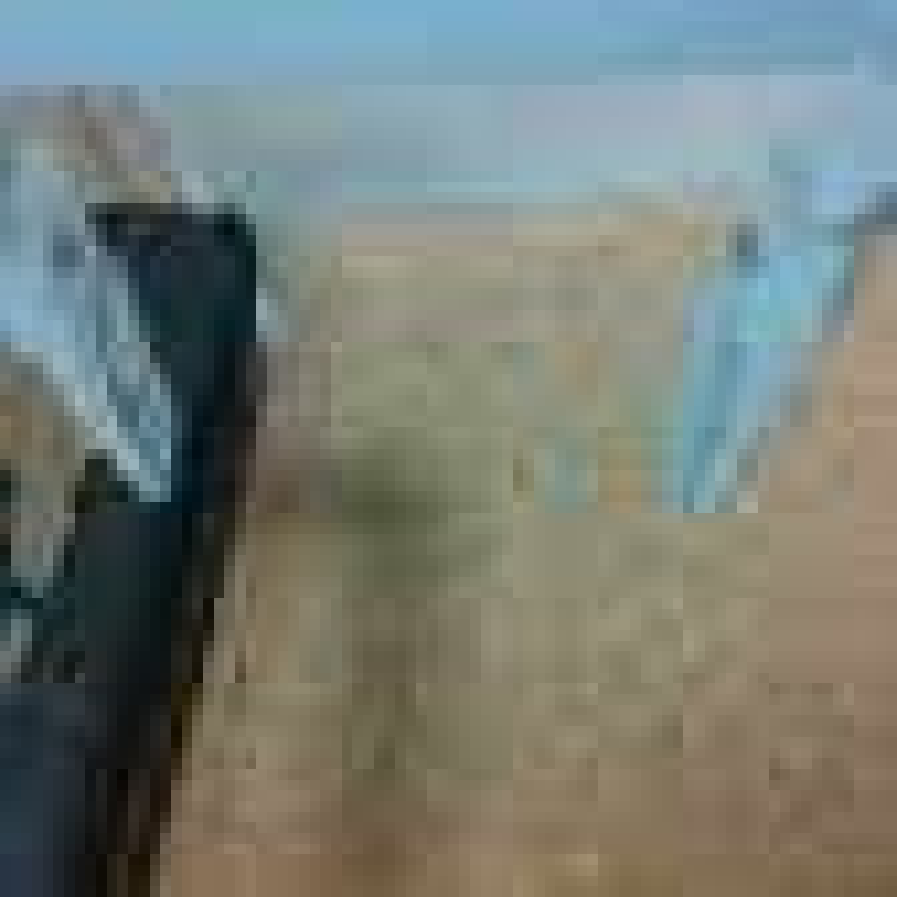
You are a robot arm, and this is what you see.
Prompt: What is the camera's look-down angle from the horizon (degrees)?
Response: 54

